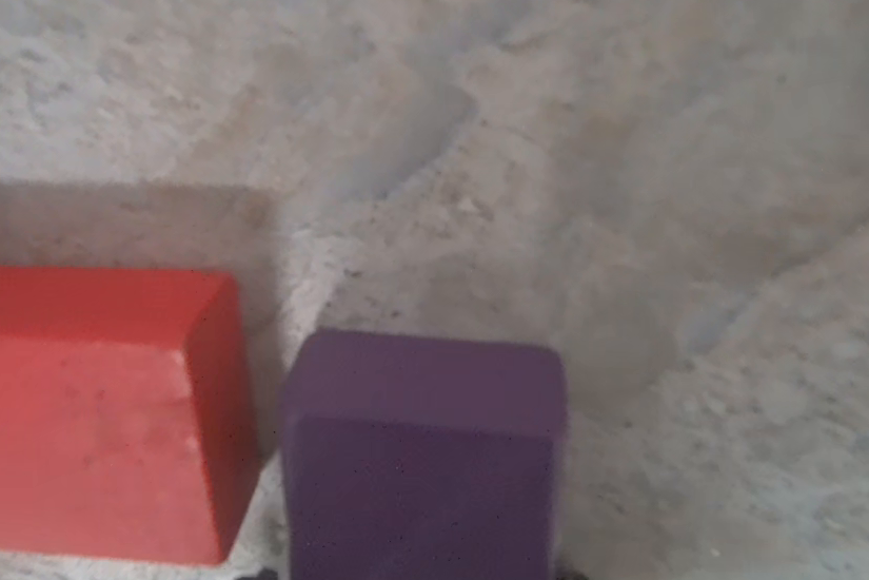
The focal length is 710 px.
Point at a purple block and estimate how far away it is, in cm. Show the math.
Location: (416, 519)
Opposite edges: (289, 562), (551, 568)
Apparent size = √((551 - 289)² + (568 - 562)²) = 262 px
True size ≈ 2.8 cm
Depth = focal length · true size / apparent size = 710 · 2.8 / 262 = 7.6 cm
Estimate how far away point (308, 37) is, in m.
0.077
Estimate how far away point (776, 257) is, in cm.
7.8
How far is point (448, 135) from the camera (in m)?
0.079
